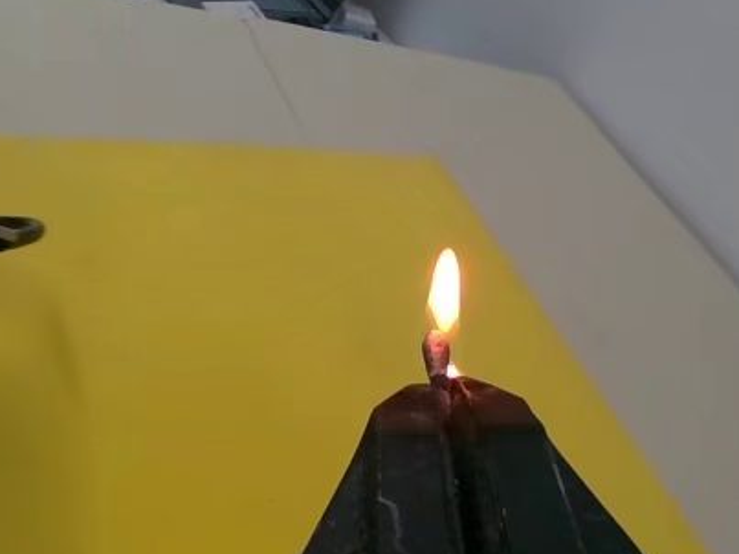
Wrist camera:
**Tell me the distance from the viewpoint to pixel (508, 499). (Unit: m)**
About 0.067 meters.

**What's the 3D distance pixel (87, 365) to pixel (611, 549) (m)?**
About 0.296 meters.

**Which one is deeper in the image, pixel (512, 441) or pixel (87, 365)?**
Pixel (87, 365).

